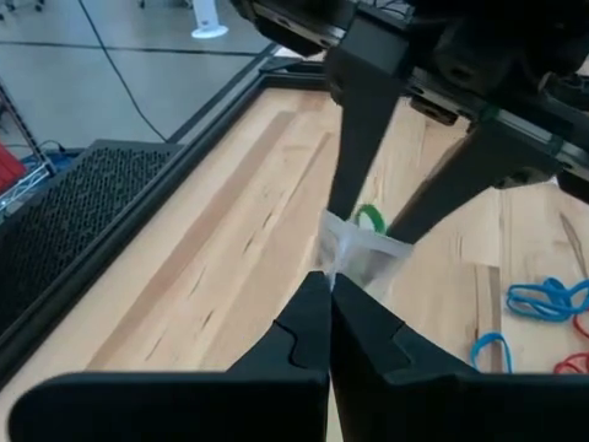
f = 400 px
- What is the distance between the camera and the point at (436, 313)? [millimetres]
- 326 millimetres
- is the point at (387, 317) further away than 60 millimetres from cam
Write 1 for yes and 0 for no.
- 1
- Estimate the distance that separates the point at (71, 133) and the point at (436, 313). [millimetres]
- 2512 millimetres
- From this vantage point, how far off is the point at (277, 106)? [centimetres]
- 62.8 centimetres
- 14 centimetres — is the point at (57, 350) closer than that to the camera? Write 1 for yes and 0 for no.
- 0
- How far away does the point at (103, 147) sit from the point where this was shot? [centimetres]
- 88.1 centimetres
